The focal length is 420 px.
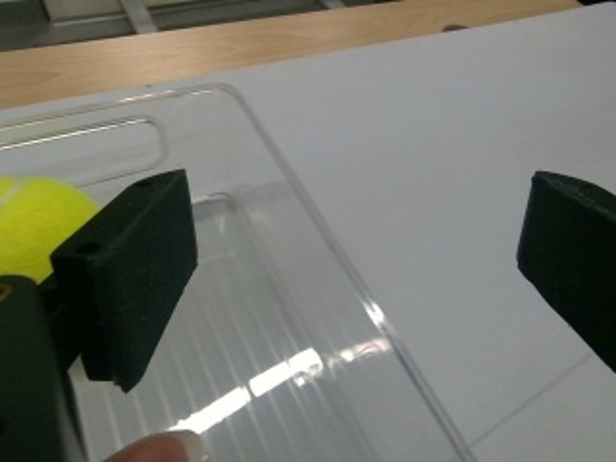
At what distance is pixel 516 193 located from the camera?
284 mm

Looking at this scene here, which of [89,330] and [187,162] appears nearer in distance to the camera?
[89,330]

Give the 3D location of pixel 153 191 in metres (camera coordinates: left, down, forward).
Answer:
(0.032, -0.008, 0.089)

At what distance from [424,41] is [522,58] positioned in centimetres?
10.3

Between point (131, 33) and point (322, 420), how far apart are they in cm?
164.2

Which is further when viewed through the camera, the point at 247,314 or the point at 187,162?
the point at 187,162

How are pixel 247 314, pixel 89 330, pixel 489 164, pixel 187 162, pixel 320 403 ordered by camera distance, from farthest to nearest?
pixel 489 164
pixel 187 162
pixel 247 314
pixel 320 403
pixel 89 330

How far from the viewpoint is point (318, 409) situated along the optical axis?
0.588 feet

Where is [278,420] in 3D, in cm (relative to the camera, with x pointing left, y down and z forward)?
(1.2, 7.9, 17.5)

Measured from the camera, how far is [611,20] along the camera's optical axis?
495mm

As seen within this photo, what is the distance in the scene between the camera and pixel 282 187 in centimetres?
25.6

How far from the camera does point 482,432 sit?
0.603 ft

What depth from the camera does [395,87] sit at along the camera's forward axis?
342 millimetres

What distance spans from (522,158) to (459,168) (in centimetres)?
5.9

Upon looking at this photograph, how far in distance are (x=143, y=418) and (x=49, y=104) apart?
22.1 cm

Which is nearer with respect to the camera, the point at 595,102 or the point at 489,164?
the point at 489,164

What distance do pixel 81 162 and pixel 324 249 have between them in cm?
14.9

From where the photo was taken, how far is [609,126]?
0.356 meters

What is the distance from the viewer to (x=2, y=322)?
6.2cm

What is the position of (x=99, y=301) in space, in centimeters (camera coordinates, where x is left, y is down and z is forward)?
(3.4, 1.1, 6.9)

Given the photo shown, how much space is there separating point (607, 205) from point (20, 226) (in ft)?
0.569

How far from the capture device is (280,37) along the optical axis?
0.406 meters

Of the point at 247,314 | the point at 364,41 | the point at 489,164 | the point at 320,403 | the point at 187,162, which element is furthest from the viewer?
the point at 364,41
